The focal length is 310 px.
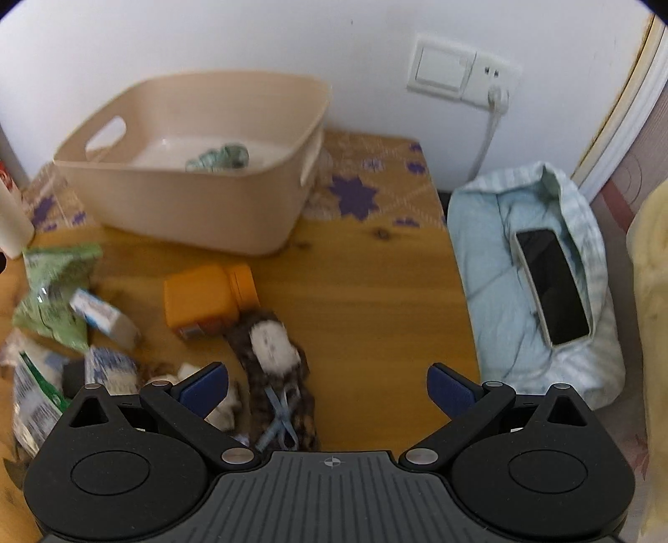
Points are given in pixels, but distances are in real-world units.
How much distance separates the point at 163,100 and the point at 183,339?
0.324 m

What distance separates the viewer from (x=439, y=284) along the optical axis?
0.910 ft

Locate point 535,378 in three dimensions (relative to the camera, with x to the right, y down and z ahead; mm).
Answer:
(229, 101, 272)

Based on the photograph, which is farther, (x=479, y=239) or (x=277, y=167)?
(x=479, y=239)

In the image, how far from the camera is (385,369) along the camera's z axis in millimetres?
242

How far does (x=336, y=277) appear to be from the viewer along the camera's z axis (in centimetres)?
27.8

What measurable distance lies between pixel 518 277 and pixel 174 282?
0.382m

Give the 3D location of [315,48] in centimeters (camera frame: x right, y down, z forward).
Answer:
(-1.8, -32.7, 32.3)

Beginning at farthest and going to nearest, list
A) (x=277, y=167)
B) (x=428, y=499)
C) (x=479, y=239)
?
(x=479, y=239) → (x=277, y=167) → (x=428, y=499)

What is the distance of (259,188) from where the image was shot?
213 millimetres

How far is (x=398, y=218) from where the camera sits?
1.023 feet

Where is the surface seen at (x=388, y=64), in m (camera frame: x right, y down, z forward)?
(0.082, -0.307, 0.334)

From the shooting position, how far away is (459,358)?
24.7cm

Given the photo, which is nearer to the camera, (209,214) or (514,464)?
(514,464)

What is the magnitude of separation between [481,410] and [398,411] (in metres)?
0.170

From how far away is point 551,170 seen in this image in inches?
14.16

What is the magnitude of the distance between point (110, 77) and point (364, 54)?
0.454 metres

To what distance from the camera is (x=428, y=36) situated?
0.281 metres

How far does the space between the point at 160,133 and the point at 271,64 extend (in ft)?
0.618

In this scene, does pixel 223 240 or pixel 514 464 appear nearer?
pixel 514 464

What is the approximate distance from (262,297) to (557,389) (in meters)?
0.239

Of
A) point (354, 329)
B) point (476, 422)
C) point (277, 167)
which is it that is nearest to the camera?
point (476, 422)

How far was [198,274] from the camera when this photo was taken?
23.9 cm
